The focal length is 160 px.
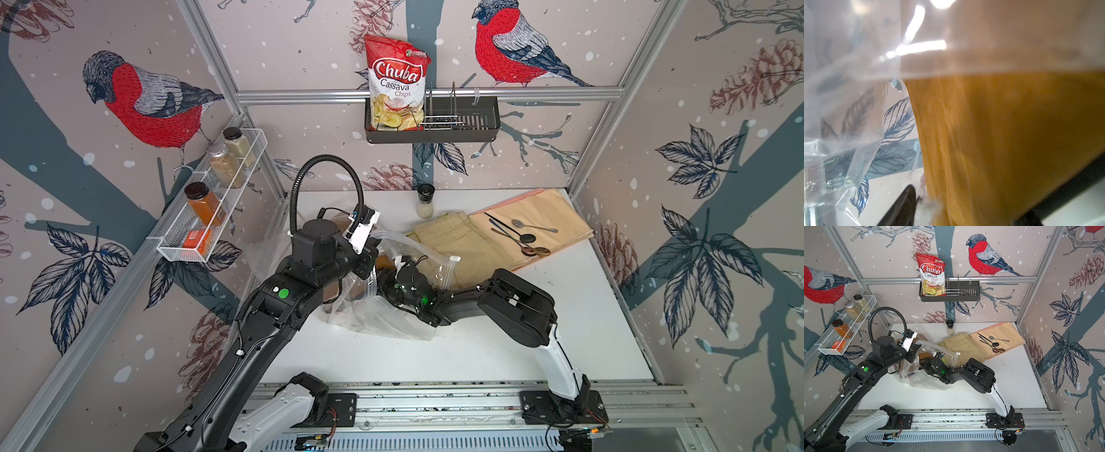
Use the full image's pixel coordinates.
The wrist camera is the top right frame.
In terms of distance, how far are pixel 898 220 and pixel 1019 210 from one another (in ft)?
0.18

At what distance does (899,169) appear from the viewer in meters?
0.50

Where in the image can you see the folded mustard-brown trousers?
[1000,144]

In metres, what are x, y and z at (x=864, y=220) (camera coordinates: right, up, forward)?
(-0.250, -0.276, 0.475)

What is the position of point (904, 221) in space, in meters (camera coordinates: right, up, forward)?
(-0.024, -0.049, 0.082)

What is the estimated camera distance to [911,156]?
0.51 meters

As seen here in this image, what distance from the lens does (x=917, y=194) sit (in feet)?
1.67

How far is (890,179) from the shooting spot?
0.49m

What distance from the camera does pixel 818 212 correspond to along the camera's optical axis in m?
0.43

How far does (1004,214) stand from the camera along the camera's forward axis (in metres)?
0.10

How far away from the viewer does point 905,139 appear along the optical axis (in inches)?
19.91

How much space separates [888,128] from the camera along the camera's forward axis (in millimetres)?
496
